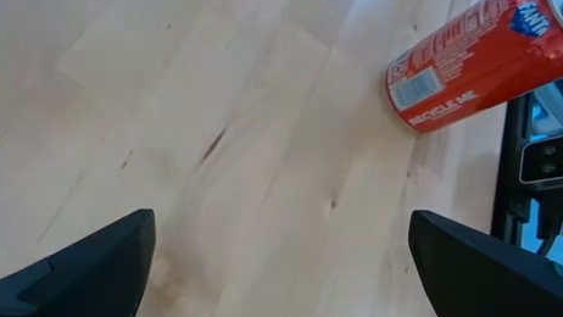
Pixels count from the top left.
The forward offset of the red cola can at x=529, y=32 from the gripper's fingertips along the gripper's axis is 12 cm.
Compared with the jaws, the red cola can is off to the right.
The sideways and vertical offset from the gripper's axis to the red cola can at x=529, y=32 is 14 cm right and 5 cm up.
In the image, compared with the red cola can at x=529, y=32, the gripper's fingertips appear lower.
